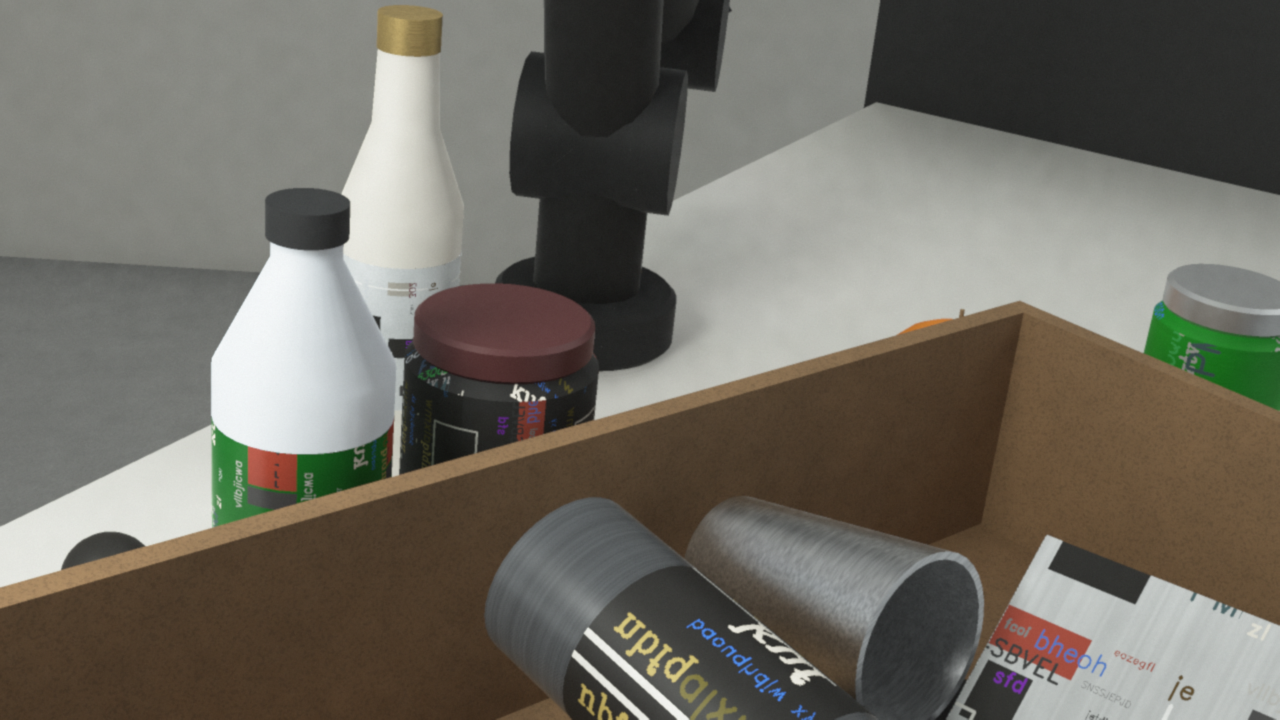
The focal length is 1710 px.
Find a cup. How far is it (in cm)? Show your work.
Location: (844, 597)
Edges: (751, 497), (966, 674)
Apparent span = √((966 − 751)² + (674 − 497)²) = 278 px
True span ≈ 10.5 cm
Distance = focal length × true span ÷ apparent span = 1710 × 10.5 ÷ 278 = 64.6 cm
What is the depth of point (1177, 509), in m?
0.78
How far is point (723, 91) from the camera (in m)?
3.10
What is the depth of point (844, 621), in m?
0.60
